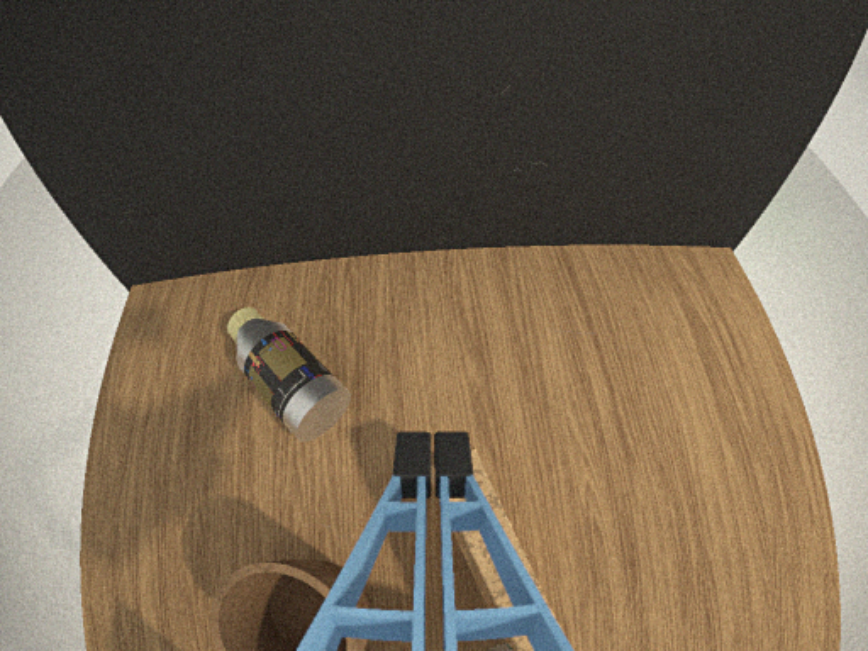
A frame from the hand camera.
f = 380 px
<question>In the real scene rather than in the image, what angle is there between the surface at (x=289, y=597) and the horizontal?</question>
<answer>~0°</answer>
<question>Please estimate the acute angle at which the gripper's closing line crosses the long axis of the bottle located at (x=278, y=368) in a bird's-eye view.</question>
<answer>~43°</answer>
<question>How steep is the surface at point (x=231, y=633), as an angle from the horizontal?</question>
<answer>~90°</answer>
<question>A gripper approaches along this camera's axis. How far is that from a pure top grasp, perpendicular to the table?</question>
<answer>~31°</answer>
